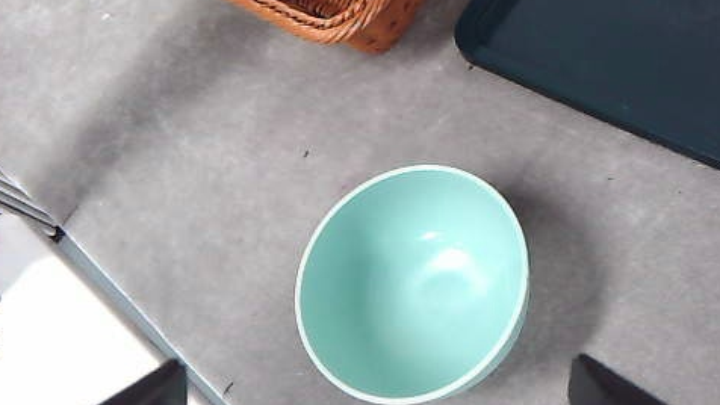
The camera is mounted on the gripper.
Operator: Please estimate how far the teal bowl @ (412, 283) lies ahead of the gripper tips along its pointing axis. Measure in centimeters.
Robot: Looks like 23.8 cm.
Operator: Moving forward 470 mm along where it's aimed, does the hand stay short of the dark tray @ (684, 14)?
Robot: Nope
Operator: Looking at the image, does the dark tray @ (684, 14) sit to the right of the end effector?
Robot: Yep
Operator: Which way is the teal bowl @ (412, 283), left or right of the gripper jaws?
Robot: I'm going with right.
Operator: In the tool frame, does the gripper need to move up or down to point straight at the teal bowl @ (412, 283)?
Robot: Go down.
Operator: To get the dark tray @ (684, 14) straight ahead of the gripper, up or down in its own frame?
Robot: The gripper should go up.
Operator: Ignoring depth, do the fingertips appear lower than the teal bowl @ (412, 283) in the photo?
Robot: Yep.
